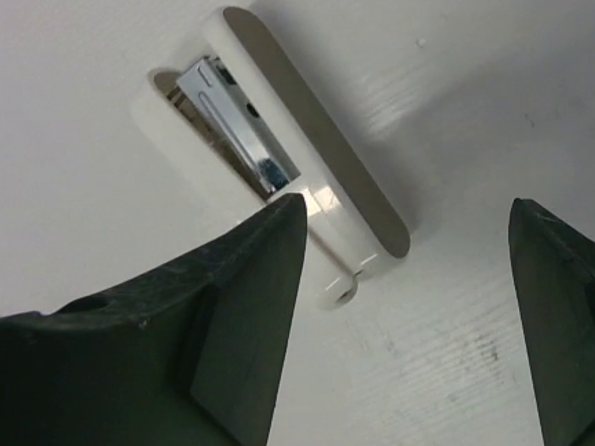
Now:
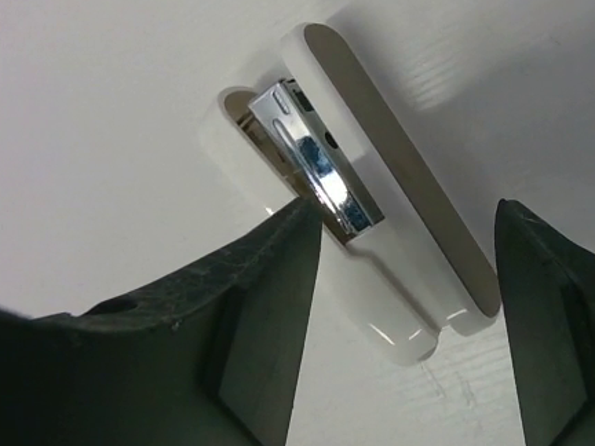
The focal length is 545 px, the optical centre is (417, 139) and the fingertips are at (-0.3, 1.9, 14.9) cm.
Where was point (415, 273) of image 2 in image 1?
[329, 223]
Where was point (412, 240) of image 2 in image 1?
[325, 193]
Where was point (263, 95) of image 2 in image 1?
[189, 71]
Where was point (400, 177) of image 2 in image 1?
[315, 140]
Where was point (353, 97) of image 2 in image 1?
[271, 71]
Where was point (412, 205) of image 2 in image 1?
[325, 163]
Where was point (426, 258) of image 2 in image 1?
[338, 209]
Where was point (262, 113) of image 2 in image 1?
[188, 87]
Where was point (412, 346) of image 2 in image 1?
[331, 292]
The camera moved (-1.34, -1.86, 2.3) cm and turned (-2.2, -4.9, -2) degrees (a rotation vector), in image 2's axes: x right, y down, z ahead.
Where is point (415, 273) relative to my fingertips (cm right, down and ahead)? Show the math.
Match in image 1: (329, 223)
Lens distortion: small
Without the rotation = (329, 223) rotated by (2.2, 4.9, 2) degrees = (374, 199)
Parallax in y = 199 - 273 = -74 px
Pixels from centre = 199 - 139 = 60 px
Depth = (focal length * move down - pixels from centre * move ahead) / parallax = (545 * (-1.86) - 60 * 2.3) / (-74) = (-1013.7 - 138) / (-74) = -1151.7 / (-74) = 15.6 cm
Right of the camera = (x - centre x) * depth / focal length = (415 - 417) * 15.6 / 545 = -0.1 cm
Down from the camera = (y - centre y) * depth / focal length = (273 - 139) * 15.6 / 545 = 3.8 cm
Offset = (right, down, depth) - fingertips = (-0.1, 3.8, 15.6) - (-0.3, 1.9, 14.9) = (0.2, 1.9, 0.7) cm
Is that point where the fingertips would close? maybe
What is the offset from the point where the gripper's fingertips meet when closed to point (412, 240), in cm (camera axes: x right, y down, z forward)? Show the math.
Match in image 1: (325, 193)
Lens distortion: small
Without the rotation = (325, 193) rotated by (2.2, 4.9, 2) degrees = (371, 169)
Parallax in y = 169 - 240 = -71 px
Pixels from centre = 169 - 139 = 30 px
Depth = (focal length * move down - pixels from centre * move ahead) / parallax = (545 * (-1.86) - 30 * 2.3) / (-71) = (-1013.7 - 69) / (-71) = -1082.7 / (-71) = 15.2 cm
Right of the camera = (x - centre x) * depth / focal length = (412 - 417) * 15.2 / 545 = -0.1 cm
Down from the camera = (y - centre y) * depth / focal length = (240 - 139) * 15.2 / 545 = 2.8 cm
Offset = (right, down, depth) - fingertips = (-0.1, 2.8, 15.2) - (-0.3, 1.9, 14.9) = (0.2, 0.9, 0.3) cm
Is that point where the fingertips would close? yes
